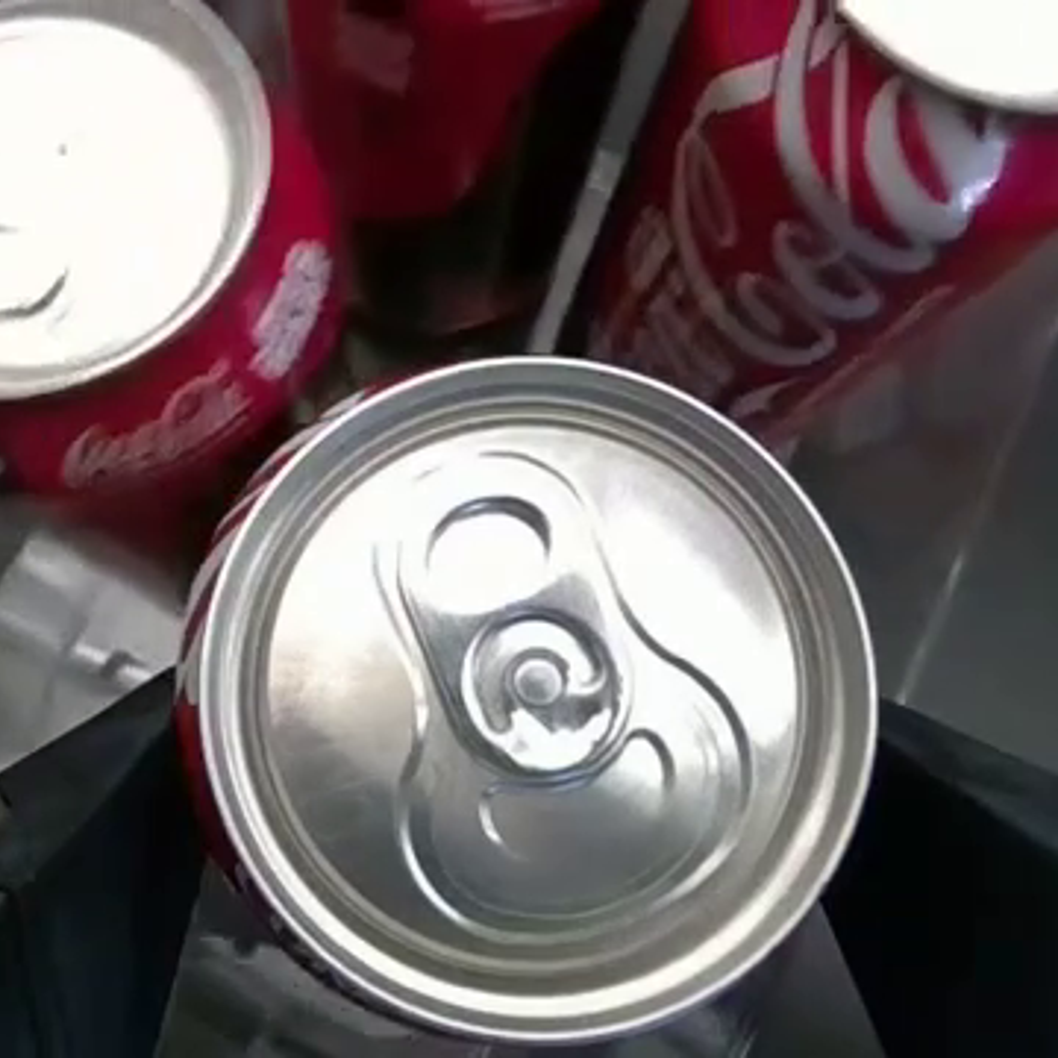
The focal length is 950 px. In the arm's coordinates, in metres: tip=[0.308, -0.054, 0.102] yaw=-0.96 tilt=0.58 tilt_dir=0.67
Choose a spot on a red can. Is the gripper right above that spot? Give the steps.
Red can: at (521, 692)
Spot straight below the gripper: (501, 698)
Offset right in the picture: about 0.000 m
Offset up in the picture: about -0.001 m
Picture right, in the arm's axes = (cos(yaw), sin(yaw)) = (cos(-0.96), sin(-0.96)) = (0.574, -0.819)
Picture up, in the arm's axes = (-sin(yaw), cos(yaw)) = (0.819, 0.574)
Move = offset right * picture right + offset up * picture up = 0.000 * (0.574, -0.819) + (-0.001) * (0.819, 0.574) = (-0.001, -0.001) m
New position = tip + move = (0.308, -0.054) + (-0.001, -0.001) = (0.307, -0.055) m
Length of the move = sqrt((-0.001)^2 + (-0.001)^2) = 0.001 m
Lined up (within 0.02 m)? 0.001 < 0.02, so yes
